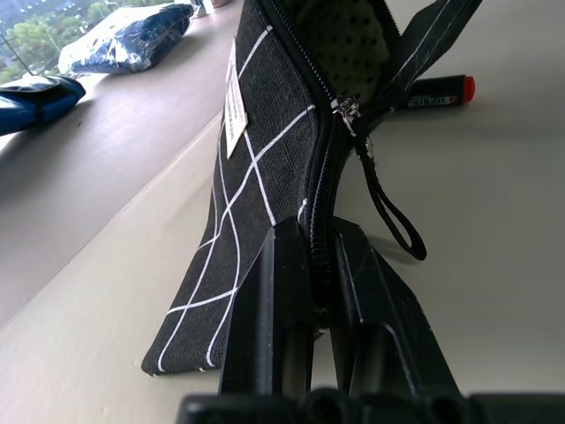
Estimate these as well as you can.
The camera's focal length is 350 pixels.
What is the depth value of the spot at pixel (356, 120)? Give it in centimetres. 9.9 centimetres
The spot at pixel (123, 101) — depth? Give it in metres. 0.394 metres
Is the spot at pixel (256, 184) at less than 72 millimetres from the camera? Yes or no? No
